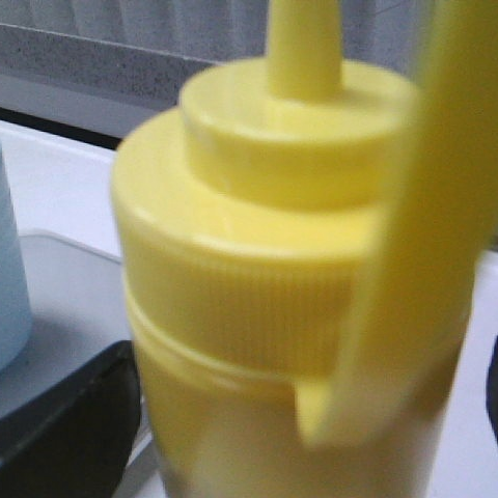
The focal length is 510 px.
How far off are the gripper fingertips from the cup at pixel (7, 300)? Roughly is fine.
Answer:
0.14 meters
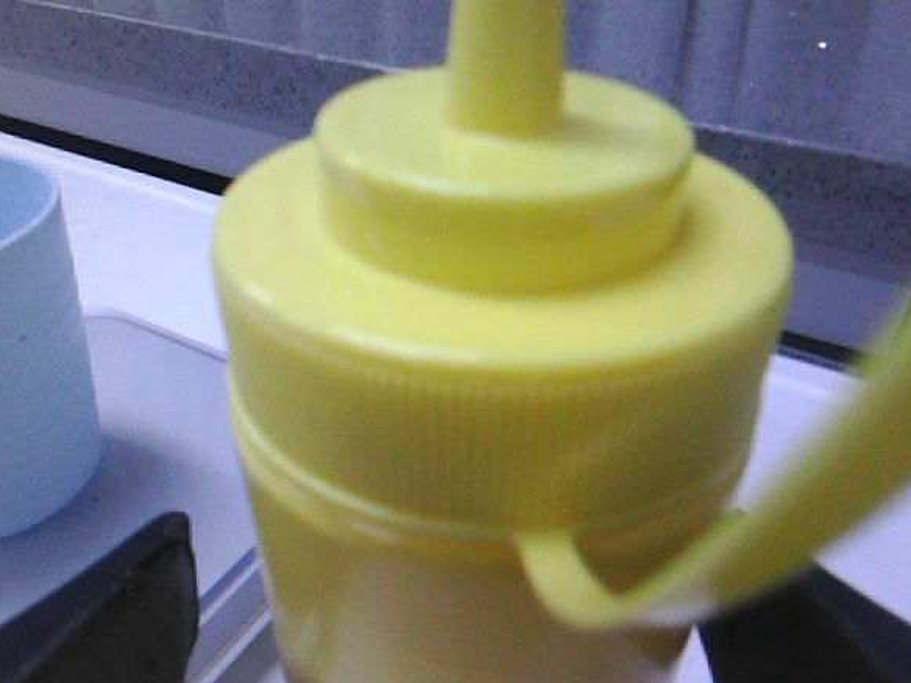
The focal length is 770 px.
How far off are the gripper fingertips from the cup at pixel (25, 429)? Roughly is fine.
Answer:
0.13 meters
